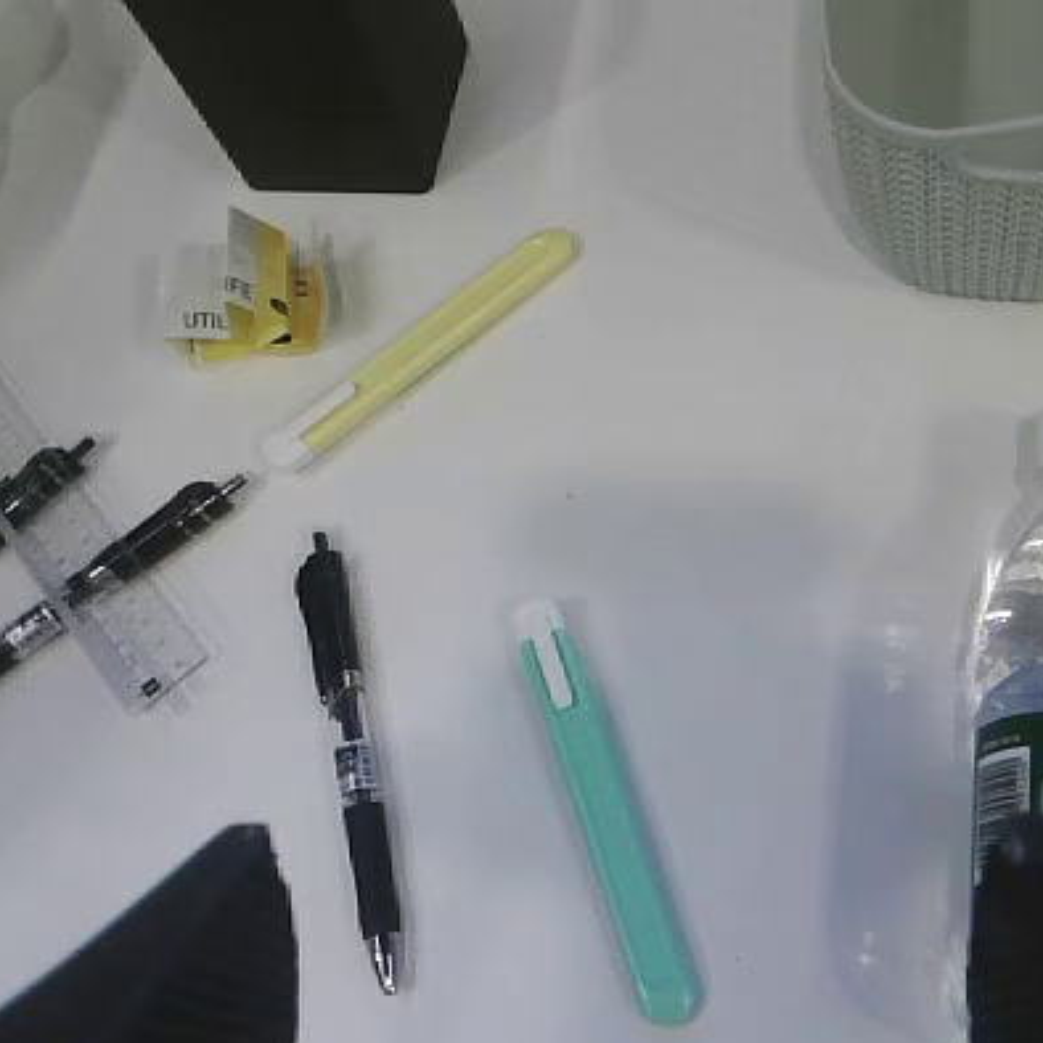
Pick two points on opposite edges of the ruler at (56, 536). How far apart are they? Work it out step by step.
Actual size ≈ 3.0 cm
Edge pixels: (23, 560), (99, 507)
Size in the image = √((99 - 23)² + (560 - 507)²) = 93 px
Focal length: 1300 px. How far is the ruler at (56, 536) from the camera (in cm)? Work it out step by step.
Depth = focal length × actual size / size in the image = 1300 × 3.0 / 93 = 41.9 cm
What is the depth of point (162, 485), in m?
0.45
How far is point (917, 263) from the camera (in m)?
0.40
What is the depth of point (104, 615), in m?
0.43
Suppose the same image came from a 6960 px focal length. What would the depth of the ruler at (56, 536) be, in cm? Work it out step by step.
Depth = focal length × actual size / size in the image = 6960 × 3.0 / 93 = 224.5 cm
